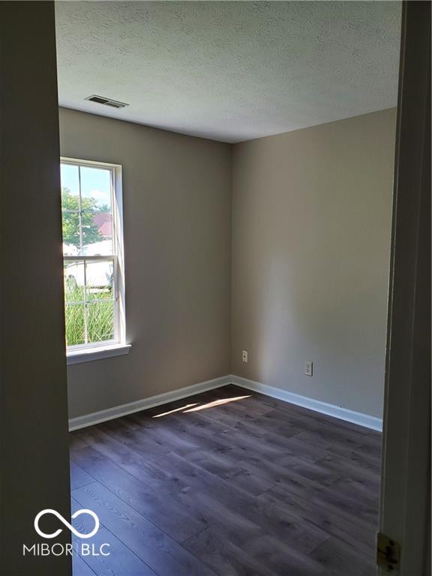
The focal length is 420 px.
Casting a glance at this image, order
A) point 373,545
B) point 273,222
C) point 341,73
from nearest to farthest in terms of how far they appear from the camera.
point 373,545 < point 341,73 < point 273,222

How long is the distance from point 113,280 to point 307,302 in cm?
179

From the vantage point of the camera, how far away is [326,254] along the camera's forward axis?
149 inches

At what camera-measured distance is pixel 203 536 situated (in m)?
2.20

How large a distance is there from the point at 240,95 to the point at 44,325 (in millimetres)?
2402

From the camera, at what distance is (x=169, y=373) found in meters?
4.17

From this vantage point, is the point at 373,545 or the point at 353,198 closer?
the point at 373,545

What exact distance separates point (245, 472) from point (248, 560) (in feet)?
2.69

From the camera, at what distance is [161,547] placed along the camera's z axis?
211cm

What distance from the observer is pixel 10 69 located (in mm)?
1026

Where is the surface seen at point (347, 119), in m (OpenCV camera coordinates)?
(1.10, -1.41, 3.54)

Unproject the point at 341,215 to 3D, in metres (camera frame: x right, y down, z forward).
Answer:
(1.08, -0.62, 3.65)

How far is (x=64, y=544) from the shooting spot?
1.18m

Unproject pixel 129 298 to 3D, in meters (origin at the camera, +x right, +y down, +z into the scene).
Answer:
(-0.78, 0.10, 3.79)

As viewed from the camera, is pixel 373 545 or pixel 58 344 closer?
pixel 58 344

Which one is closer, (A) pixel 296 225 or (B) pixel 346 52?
(B) pixel 346 52

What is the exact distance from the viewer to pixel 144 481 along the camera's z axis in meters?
2.72

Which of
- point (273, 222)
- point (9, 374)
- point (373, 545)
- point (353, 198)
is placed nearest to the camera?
point (9, 374)

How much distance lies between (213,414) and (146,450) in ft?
2.83

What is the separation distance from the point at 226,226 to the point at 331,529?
121 inches

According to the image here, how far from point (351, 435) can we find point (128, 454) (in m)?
1.76

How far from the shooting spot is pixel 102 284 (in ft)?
12.1

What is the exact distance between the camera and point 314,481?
2.74 m
